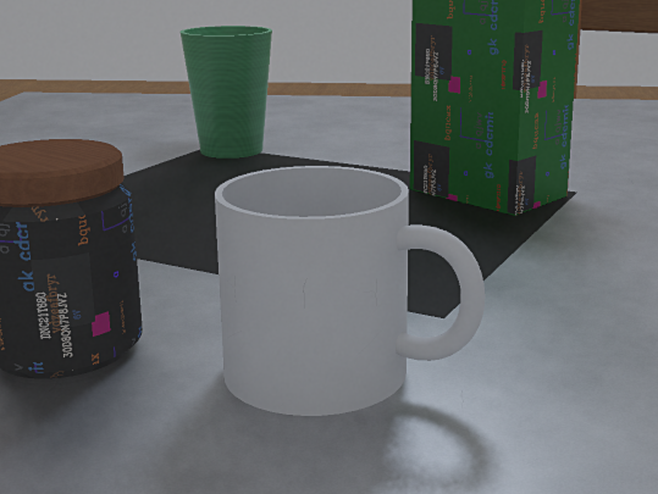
In this photo, does the spot at pixel <117, 262> lie less than 60 cm from the point the shot was taken from?
1) Yes 2) No
1
Distance of the jar seen at <51, 256> from the lens?
1) 101.3 cm 2) 64.2 cm 3) 40.7 cm 4) 25.8 cm
3
Please estimate how far the jar seen at <51, 256> lies from the box seen at <493, 87>.
1) 17.1 cm 2) 24.1 cm 3) 12.1 cm 4) 34.1 cm
4
Quick sanity check: the mug seen at <326, 288> more than 58 cm out from the camera?
1) Yes 2) No
2
how far the cup seen at <228, 87> from the spot at pixel <117, 262>
1) 18.1 cm 2) 82.4 cm 3) 38.6 cm
3
Tell me how far it is between the mug seen at <326, 288> and the spot at pixel <291, 251>.
1) 5.7 cm 2) 2.1 cm 3) 3.4 cm
2
hey which is further back, the box seen at <493, 87> or the cup seen at <228, 87>
1) the box 2) the cup
2
Seen from the camera, which is farther off, the spot at pixel <402, 128> or the spot at pixel <89, 315>?
1) the spot at pixel <402, 128> 2) the spot at pixel <89, 315>
1
